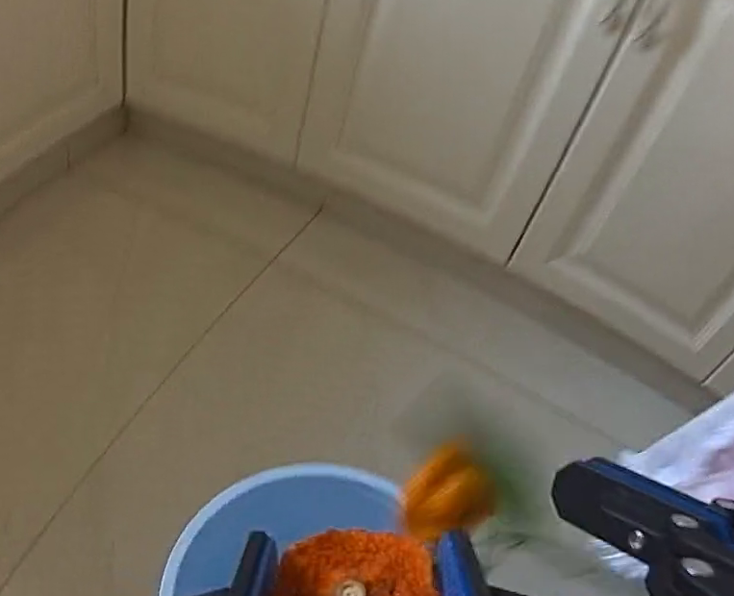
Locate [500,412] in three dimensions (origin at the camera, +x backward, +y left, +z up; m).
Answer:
(-0.857, -0.200, -0.168)

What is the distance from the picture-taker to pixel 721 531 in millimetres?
109

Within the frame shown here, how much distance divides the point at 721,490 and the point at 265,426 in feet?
1.982

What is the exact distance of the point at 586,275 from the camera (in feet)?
2.949

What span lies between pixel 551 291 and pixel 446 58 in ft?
1.354

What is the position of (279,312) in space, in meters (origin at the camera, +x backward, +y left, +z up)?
(-0.895, 0.132, -0.021)

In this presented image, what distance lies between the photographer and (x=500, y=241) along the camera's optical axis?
3.072 ft

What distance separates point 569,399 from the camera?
2.979 feet

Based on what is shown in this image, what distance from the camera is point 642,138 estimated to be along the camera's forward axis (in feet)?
2.381

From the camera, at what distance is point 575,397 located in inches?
35.90

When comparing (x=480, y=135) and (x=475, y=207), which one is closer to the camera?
(x=480, y=135)

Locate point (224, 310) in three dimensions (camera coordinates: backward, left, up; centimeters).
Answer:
(-87.7, 21.4, -1.5)

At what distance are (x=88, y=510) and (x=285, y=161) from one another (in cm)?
66.3

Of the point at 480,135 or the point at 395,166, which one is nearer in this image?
the point at 480,135

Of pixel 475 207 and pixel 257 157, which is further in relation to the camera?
pixel 257 157

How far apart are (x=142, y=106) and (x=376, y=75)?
0.502 meters

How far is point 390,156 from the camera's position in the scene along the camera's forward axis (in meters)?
0.930

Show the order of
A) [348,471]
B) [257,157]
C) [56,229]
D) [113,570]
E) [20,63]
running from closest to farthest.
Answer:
[348,471] → [113,570] → [20,63] → [56,229] → [257,157]

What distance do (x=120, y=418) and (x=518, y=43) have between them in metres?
0.719

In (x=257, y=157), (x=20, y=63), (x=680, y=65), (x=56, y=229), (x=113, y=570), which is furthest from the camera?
(x=257, y=157)

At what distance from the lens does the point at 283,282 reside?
37.10 inches

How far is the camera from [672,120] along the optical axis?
69.0 centimetres

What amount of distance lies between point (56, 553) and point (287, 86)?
0.764 metres
